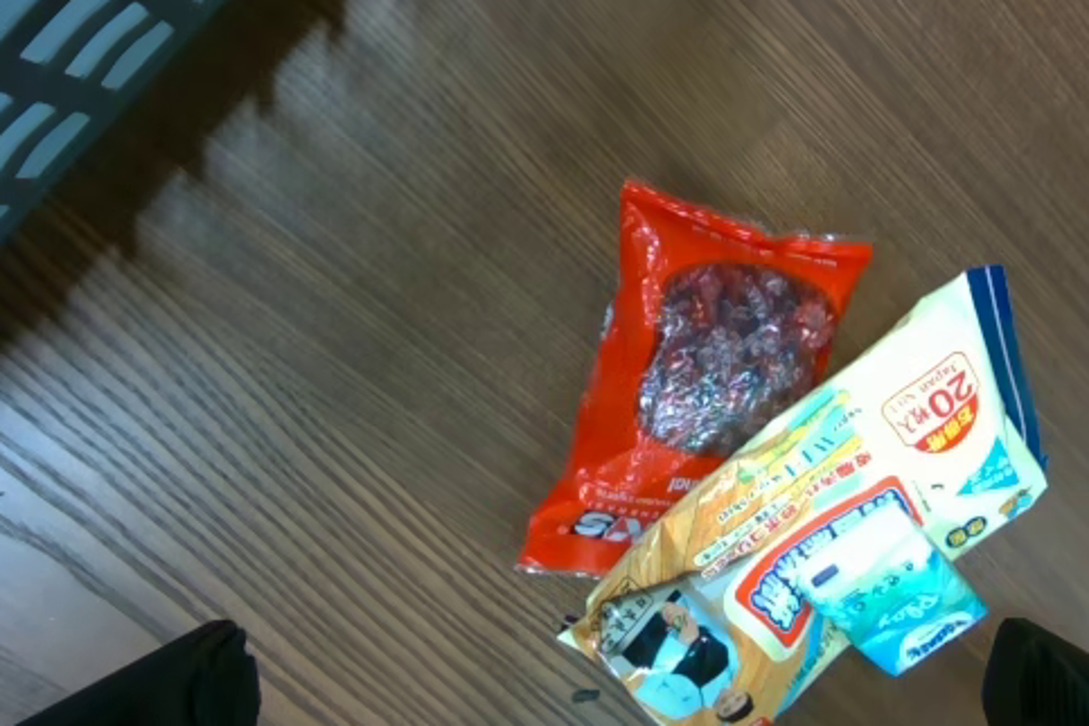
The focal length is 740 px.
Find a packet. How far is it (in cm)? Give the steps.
Location: (914, 436)
Edge pixels: (633, 693), (1019, 361)
Size in the image = sqrt((1019 - 633)^2 + (693 - 361)^2) = 509 px
Real size: about 20.1 cm
Distance = focal length * real size / size in the image = 740 * 20.1 / 509 = 29.2 cm
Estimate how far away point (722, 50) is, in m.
0.293
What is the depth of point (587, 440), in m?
0.287
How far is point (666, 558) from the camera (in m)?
0.280
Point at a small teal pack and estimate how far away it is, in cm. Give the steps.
Location: (882, 587)
Edge pixels: (846, 630), (939, 550)
Size in the image = sqrt((939 - 846)^2 + (630 - 550)^2) = 123 px
Real size: about 4.9 cm
Distance = focal length * real size / size in the image = 740 * 4.9 / 123 = 29.5 cm
